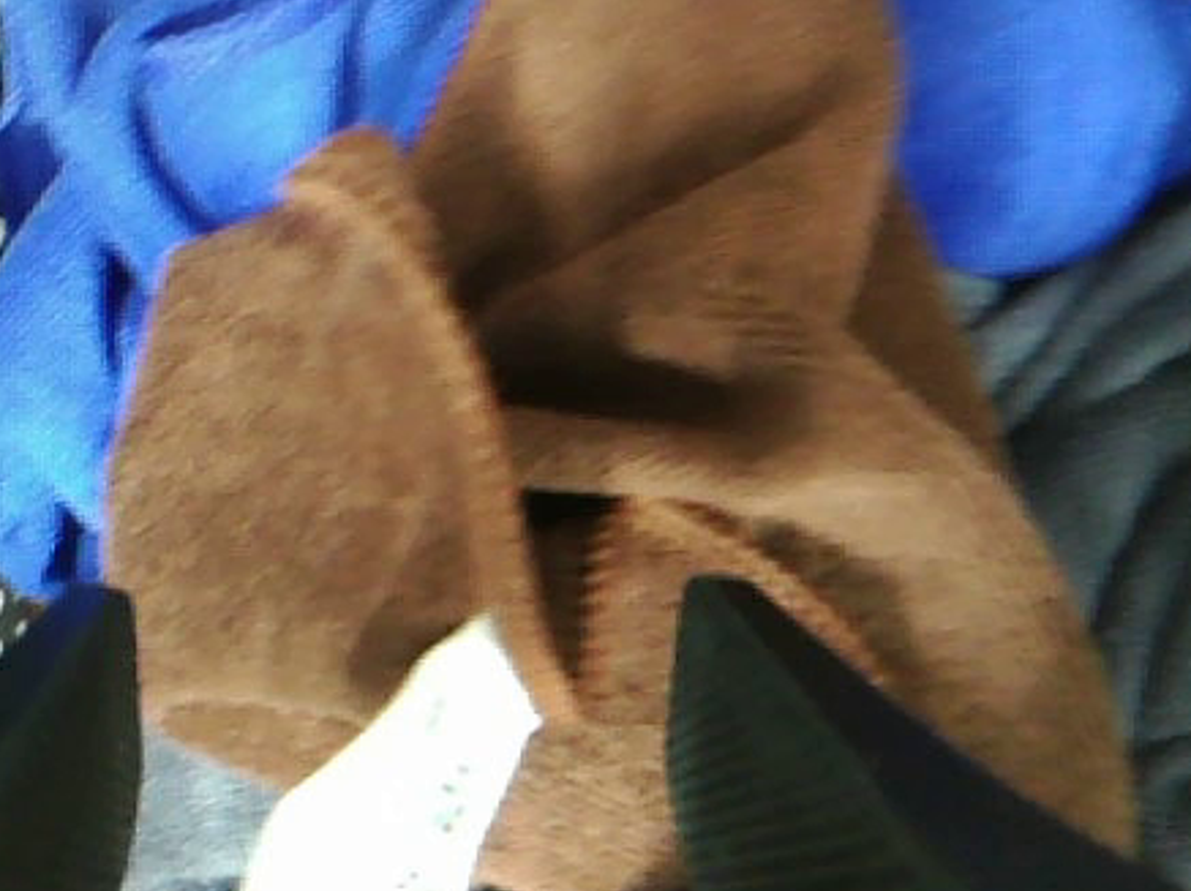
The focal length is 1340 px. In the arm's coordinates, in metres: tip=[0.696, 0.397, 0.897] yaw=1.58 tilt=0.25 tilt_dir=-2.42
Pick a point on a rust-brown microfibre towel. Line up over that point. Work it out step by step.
Rust-brown microfibre towel: at (677, 279)
Going straight down, the gripper lands at: (408, 649)
Gap right in the image ≈ 0.024 m
Gap up in the image ≈ 0.033 m
Image right, in the arm's axes = (cos(yaw), sin(yaw)) = (cos(1.58), sin(1.58)) = (-0.009, 1.000)
Image up, in the arm's axes = (-sin(yaw), cos(yaw)) = (-1.000, -0.009)
Move = gap right * image right + gap up * image up = 0.024 * (-0.009, 1.000) + 0.033 * (-1.000, -0.009) = (-0.033, 0.024) m
Goal = tip + move = (0.696, 0.397) + (-0.033, 0.024) = (0.663, 0.421) m
Length of the move = sqrt((-0.033)^2 + 0.024^2) = 0.041 m
Lined up before the move (within 0.02 m)? 0.041 >= 0.02, so no
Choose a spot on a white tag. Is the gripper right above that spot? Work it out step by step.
White tag: at (401, 810)
Going straight down, the gripper lands at: (408, 649)
Gap right in the image ≈ 0.000 m
Gap up in the image ≈ -0.013 m
Image right, in the arm's axes = (cos(yaw), sin(yaw)) = (cos(1.58), sin(1.58)) = (-0.009, 1.000)
Image up, in the arm's axes = (-sin(yaw), cos(yaw)) = (-1.000, -0.009)
Move = gap right * image right + gap up * image up = 0.000 * (-0.009, 1.000) + (-0.013) * (-1.000, -0.009) = (0.013, 0.000) m
Goal = tip + move = (0.696, 0.397) + (0.013, 0.000) = (0.709, 0.397) m
Length of the move = sqrt(0.013^2 + 0.000^2) = 0.013 m
Lined up (within 0.02 m)? 0.013 < 0.02, so yes
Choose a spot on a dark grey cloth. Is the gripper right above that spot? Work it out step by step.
Dark grey cloth: at (1143, 497)
Going straight down, the gripper lands at: (408, 649)
Gap right in the image ≈ 0.095 m
Gap up in the image ≈ -0.003 m
Image right, in the arm's axes = (cos(yaw), sin(yaw)) = (cos(1.58), sin(1.58)) = (-0.009, 1.000)
Image up, in the arm's axes = (-sin(yaw), cos(yaw)) = (-1.000, -0.009)
Move = gap right * image right + gap up * image up = 0.095 * (-0.009, 1.000) + (-0.003) * (-1.000, -0.009) = (0.002, 0.095) m
Goal = tip + move = (0.696, 0.397) + (0.002, 0.095) = (0.698, 0.492) m
Length of the move = sqrt(0.002^2 + 0.095^2) = 0.095 m
Lined up (within 0.02 m)? 0.095 >= 0.02, so no
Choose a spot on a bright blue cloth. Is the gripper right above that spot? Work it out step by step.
Bright blue cloth: at (213, 36)
Going straight down, the gripper lands at: (408, 649)
Gap right in the image ≈ -0.035 m
Gap up in the image ≈ 0.059 m
Image right, in the arm's axes = (cos(yaw), sin(yaw)) = (cos(1.58), sin(1.58)) = (-0.009, 1.000)
Image up, in the arm's axes = (-sin(yaw), cos(yaw)) = (-1.000, -0.009)
Move = gap right * image right + gap up * image up = -0.035 * (-0.009, 1.000) + 0.059 * (-1.000, -0.009) = (-0.059, -0.036) m
Goal = tip + move = (0.696, 0.397) + (-0.059, -0.036) = (0.637, 0.361) m
Length of the move = sqrt((-0.059)^2 + (-0.036)^2) = 0.069 m
Lined up (within 0.02 m)? 0.069 >= 0.02, so no
